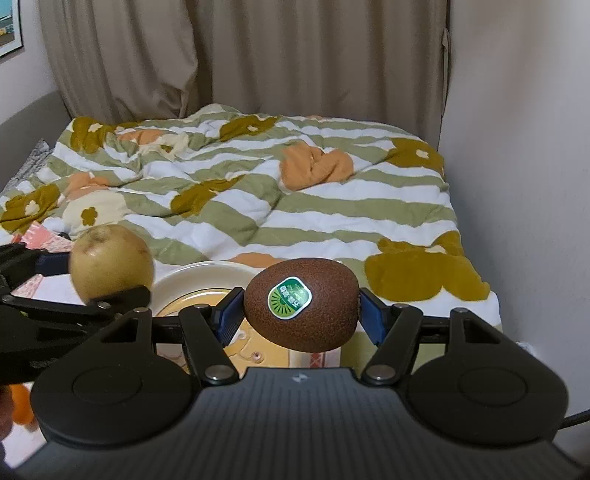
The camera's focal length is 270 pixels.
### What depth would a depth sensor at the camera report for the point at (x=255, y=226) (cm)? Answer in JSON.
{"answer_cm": 64.6}

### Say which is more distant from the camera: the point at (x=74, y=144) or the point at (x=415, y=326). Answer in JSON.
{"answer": "point at (x=74, y=144)"}

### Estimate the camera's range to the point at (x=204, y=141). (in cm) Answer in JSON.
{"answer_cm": 97.4}

